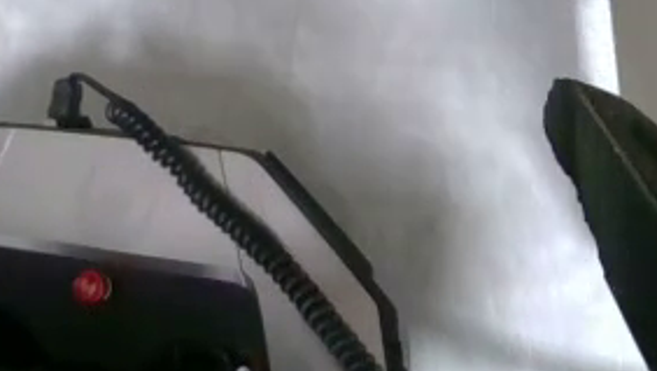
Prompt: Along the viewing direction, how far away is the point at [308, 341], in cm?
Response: 56.1

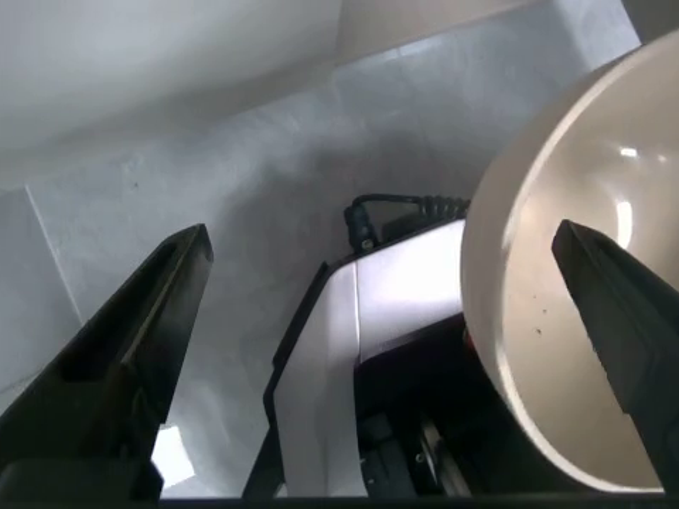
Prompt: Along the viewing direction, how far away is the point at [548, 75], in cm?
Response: 66.9

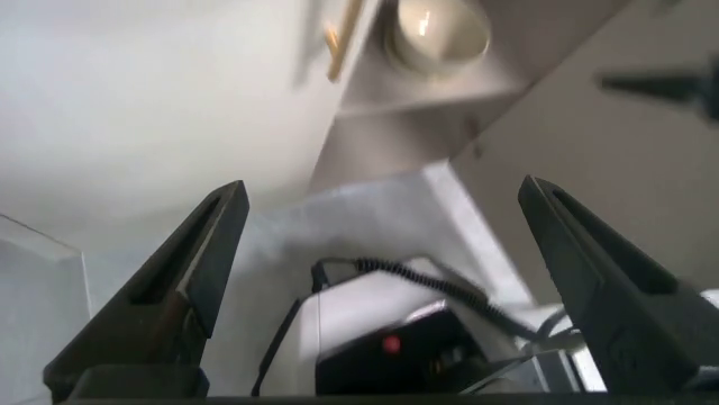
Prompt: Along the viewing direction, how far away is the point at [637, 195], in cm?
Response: 54.0

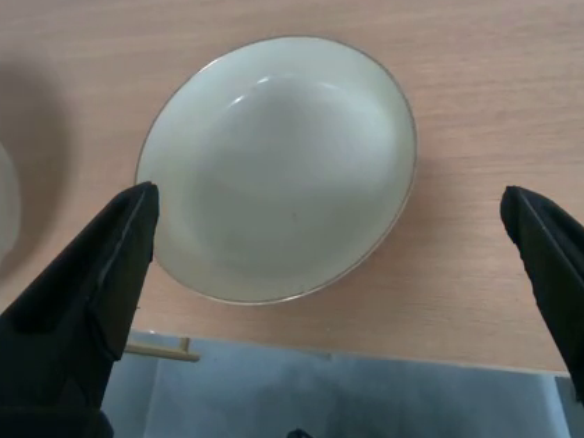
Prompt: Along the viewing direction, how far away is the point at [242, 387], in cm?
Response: 99.3

